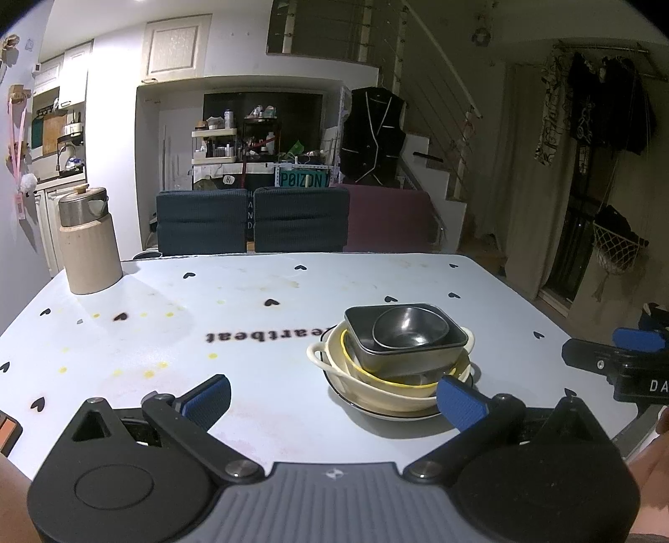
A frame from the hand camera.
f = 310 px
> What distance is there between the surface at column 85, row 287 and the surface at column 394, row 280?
Roughly 27.1 inches
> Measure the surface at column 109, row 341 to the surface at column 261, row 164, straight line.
Roughly 72.1 inches
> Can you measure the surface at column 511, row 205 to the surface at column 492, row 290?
Roughly 97.0 inches
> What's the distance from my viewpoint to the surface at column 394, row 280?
Roughly 27.0 inches
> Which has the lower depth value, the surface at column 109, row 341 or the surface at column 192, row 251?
The surface at column 109, row 341
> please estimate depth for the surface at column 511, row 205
Roughly 100.4 inches
